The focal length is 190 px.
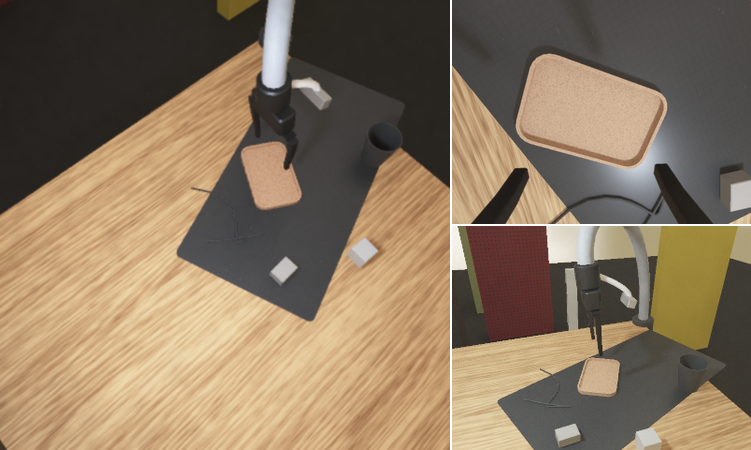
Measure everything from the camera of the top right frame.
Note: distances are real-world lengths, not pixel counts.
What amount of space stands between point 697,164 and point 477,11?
0.327 metres

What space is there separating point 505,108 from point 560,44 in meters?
0.098

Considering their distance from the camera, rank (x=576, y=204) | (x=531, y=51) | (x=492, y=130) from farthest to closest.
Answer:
1. (x=576, y=204)
2. (x=492, y=130)
3. (x=531, y=51)

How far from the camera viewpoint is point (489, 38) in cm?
19.8

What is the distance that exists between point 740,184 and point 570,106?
0.252m

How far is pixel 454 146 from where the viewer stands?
0.229 m

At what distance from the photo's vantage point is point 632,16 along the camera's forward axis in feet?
0.668

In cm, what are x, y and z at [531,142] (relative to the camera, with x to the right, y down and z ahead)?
(-8.4, 3.6, 22.4)

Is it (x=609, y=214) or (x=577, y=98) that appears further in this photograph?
(x=609, y=214)

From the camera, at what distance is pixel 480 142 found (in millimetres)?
230

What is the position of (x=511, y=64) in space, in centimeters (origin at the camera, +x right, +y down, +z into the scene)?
(-10.0, -5.3, 20.7)

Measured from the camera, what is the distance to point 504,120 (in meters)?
0.225

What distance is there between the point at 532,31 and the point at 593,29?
0.066 m

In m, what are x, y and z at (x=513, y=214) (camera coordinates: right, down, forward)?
(-0.125, 0.145, 0.265)

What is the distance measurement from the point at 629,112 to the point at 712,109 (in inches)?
4.36

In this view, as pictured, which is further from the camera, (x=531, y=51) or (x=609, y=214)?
(x=609, y=214)

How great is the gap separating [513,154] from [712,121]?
0.868 feet

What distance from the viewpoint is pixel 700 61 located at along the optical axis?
0.736ft

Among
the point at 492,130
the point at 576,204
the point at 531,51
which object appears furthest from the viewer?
the point at 576,204

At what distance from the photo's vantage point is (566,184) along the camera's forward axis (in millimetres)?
258

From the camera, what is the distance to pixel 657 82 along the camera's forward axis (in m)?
0.228

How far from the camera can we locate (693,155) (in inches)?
10.33

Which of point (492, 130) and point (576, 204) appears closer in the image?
point (492, 130)
